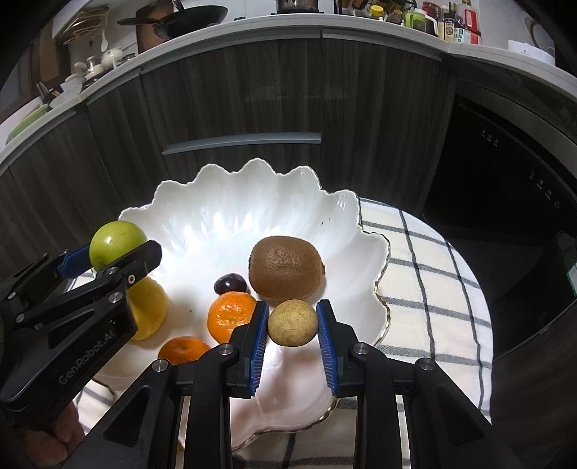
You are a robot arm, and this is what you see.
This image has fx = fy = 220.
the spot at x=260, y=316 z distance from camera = 10.2 cm
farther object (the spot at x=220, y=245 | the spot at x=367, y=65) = the spot at x=367, y=65
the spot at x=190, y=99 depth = 54.2 cm
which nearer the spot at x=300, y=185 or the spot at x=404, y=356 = the spot at x=404, y=356
